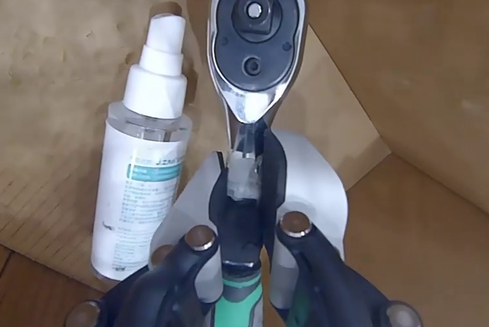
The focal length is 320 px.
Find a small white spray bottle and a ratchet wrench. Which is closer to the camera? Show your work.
Small white spray bottle: pixel (144, 160), depth ≈ 14.3 cm
Ratchet wrench: pixel (254, 43), depth ≈ 10.3 cm
Compare the depths: 10.3 < 14.3
Closer to the camera: ratchet wrench
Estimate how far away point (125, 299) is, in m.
0.073
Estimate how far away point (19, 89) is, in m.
0.150
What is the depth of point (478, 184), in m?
0.150
